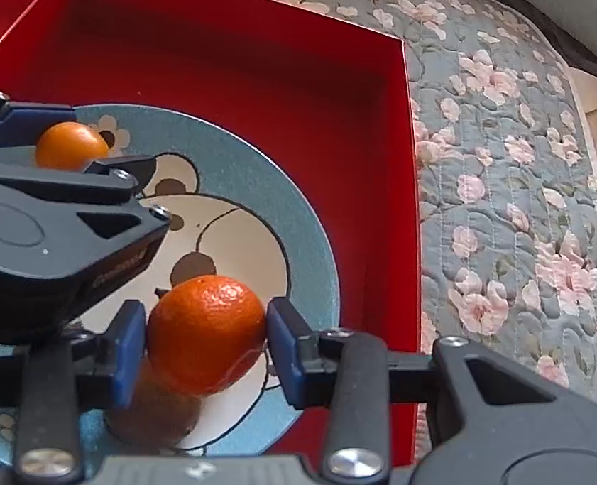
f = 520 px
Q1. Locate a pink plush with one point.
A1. I don't see any pink plush in this image.

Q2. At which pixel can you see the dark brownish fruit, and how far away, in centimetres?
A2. <155, 414>, 19.1 centimetres

